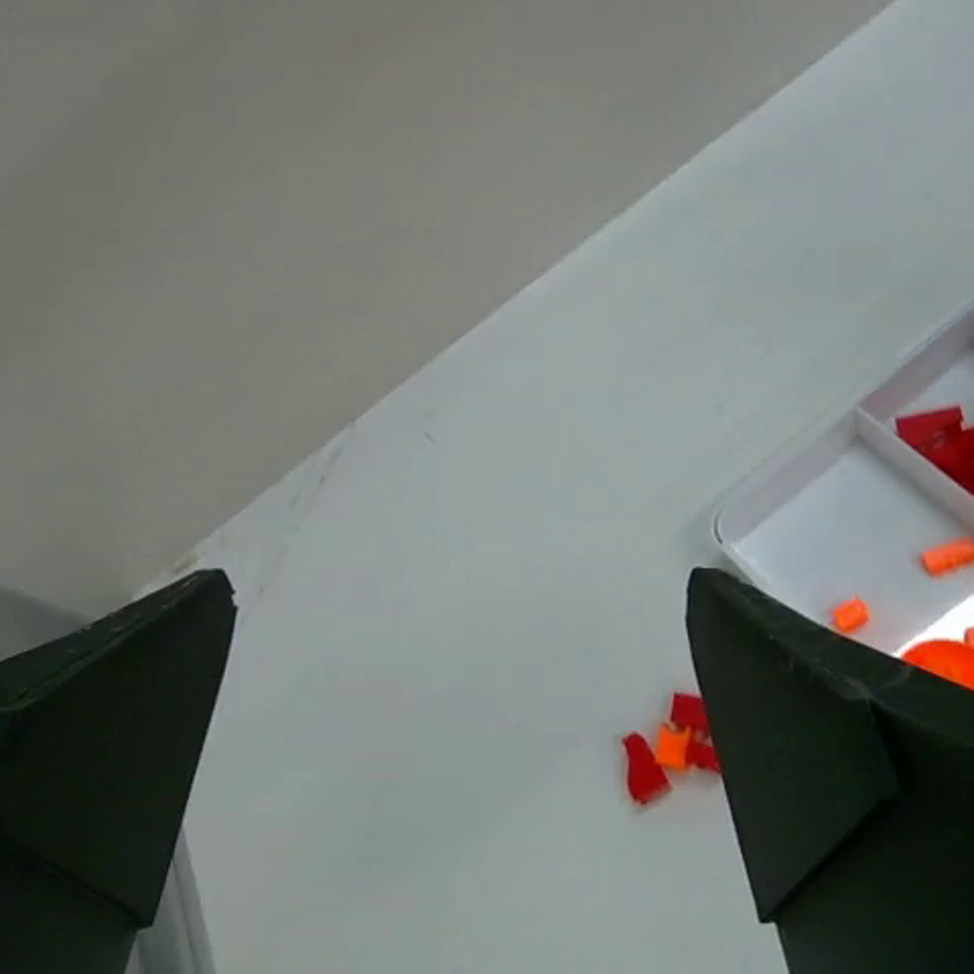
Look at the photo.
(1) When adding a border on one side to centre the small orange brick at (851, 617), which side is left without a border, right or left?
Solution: left
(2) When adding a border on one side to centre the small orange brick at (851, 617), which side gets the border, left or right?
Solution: right
